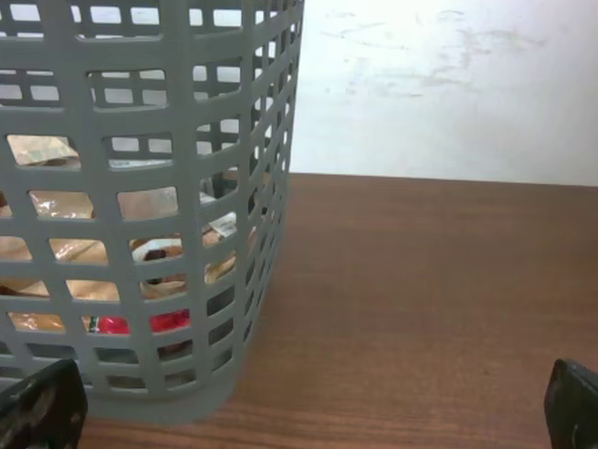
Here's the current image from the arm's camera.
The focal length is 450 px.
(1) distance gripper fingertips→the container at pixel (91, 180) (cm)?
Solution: roughly 12.6 cm
